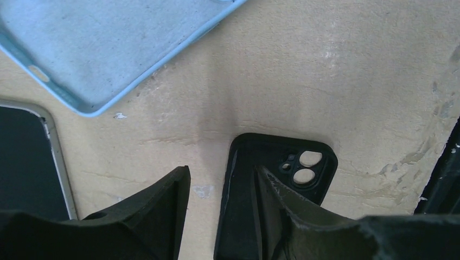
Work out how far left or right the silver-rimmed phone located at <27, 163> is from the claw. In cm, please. left: 14.1 cm
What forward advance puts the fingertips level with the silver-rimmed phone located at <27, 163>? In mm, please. 14 mm
